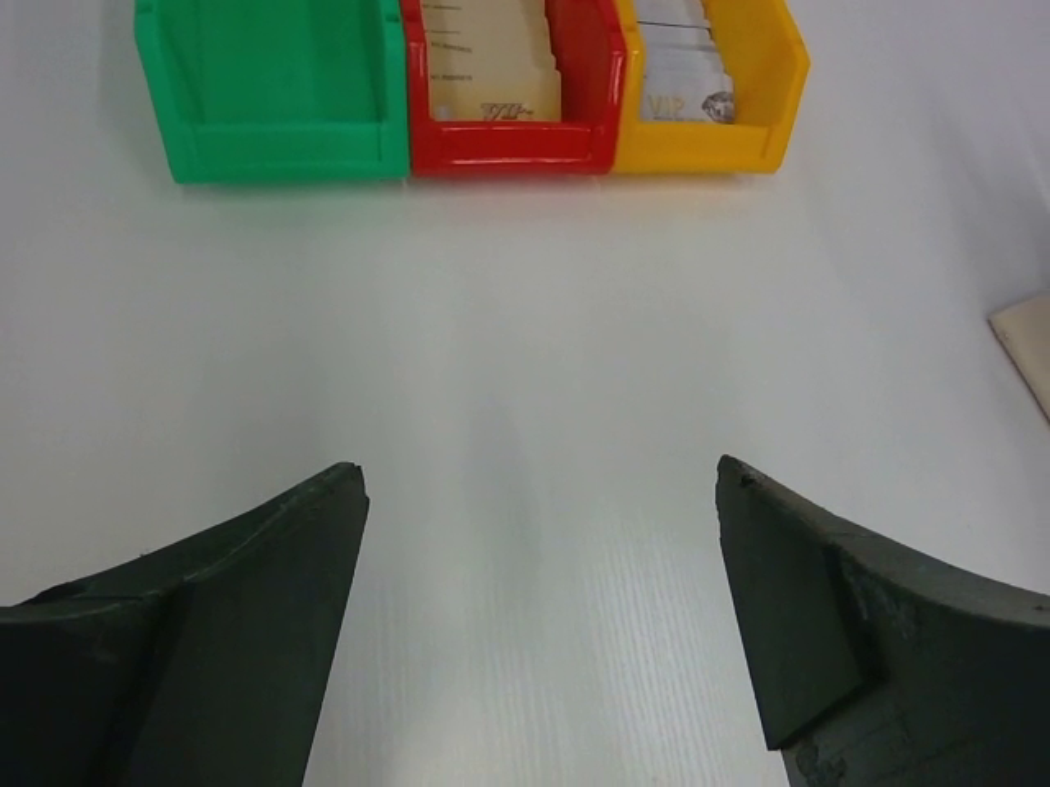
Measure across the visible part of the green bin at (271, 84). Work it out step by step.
Real span ≈ 12.1 cm
Edges: (150, 93), (406, 93)
Span in the image = 406 − 150 = 256 px
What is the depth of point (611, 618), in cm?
33.0
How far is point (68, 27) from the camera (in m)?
0.364
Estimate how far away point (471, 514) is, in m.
0.330
